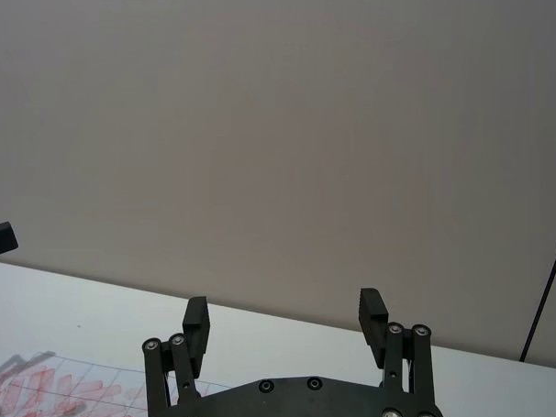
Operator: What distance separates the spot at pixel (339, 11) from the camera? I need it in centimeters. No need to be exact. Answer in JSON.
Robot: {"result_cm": 31}
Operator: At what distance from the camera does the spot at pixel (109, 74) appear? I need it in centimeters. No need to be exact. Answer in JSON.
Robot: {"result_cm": 39}
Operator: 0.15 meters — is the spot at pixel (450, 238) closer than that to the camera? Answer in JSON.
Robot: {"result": false}
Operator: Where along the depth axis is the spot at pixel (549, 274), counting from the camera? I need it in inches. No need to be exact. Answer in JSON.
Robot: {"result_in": 14}
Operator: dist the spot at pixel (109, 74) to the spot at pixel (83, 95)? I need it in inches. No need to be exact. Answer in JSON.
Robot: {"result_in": 2}
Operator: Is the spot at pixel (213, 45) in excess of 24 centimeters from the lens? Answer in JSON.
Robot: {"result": true}
